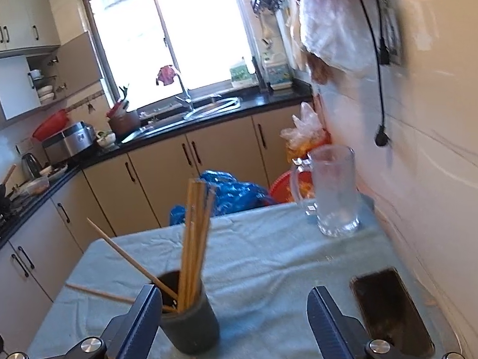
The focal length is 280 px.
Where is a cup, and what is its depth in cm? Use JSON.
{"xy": [335, 203], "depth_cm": 46.5}
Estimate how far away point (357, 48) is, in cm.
49.6
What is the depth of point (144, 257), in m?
0.591
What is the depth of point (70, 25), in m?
1.478
